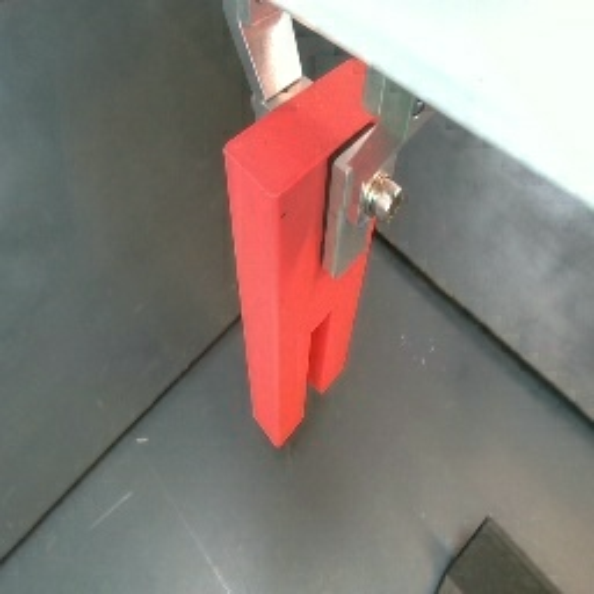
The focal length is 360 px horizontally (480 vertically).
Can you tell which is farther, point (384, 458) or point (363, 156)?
point (384, 458)

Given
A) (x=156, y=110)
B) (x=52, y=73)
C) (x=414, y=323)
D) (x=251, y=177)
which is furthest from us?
(x=414, y=323)

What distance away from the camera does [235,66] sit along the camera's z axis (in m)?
0.295

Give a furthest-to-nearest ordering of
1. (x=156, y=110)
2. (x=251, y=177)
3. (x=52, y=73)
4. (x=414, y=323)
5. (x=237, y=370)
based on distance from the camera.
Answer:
1. (x=414, y=323)
2. (x=237, y=370)
3. (x=156, y=110)
4. (x=52, y=73)
5. (x=251, y=177)

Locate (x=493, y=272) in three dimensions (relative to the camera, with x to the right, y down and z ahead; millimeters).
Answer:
(175, -17, 311)

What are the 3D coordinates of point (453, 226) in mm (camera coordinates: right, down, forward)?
(147, -49, 325)

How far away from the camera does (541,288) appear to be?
0.968 feet

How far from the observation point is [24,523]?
231mm

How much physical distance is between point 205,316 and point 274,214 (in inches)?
7.48

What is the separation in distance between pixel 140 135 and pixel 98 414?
15.0cm

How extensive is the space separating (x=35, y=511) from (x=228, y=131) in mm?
244

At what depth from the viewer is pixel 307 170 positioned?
11.7 centimetres

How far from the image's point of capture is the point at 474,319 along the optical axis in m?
0.326

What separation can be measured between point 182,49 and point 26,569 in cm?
28.6

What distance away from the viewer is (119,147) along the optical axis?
249 millimetres

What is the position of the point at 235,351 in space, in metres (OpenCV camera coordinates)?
(-0.045, 0.032, 0.303)

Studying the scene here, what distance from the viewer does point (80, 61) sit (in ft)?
0.763

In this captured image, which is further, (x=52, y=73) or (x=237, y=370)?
(x=237, y=370)

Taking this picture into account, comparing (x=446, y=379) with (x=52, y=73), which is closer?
(x=52, y=73)

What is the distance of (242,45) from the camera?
12.5 cm

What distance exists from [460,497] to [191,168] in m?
0.271

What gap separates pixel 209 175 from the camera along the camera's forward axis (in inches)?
11.33

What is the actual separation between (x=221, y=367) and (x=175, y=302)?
0.179 ft
